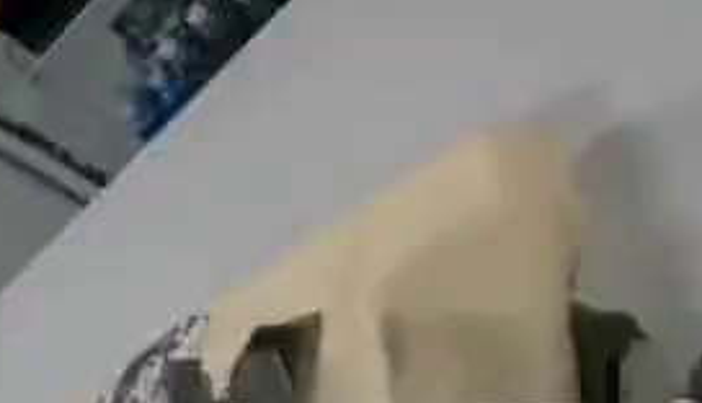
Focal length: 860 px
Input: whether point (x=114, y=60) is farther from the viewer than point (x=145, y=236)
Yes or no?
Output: Yes
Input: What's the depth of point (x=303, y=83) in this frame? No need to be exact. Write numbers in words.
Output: Thirty-nine centimetres
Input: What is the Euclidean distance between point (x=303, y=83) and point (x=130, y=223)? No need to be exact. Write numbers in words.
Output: Thirteen centimetres
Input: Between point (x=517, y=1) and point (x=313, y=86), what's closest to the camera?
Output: Point (x=517, y=1)
